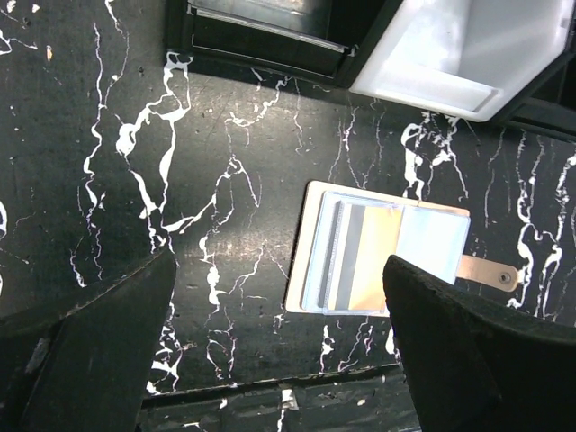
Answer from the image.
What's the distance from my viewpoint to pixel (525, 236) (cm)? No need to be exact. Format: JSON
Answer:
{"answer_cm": 35}
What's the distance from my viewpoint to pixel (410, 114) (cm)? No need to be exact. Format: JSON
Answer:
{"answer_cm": 29}
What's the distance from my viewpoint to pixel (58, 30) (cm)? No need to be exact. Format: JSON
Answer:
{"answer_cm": 21}
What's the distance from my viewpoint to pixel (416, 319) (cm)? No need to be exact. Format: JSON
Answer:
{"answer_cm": 11}
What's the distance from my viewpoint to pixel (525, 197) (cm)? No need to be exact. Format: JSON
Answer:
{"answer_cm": 34}
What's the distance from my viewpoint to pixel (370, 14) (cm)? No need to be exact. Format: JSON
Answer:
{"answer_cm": 20}
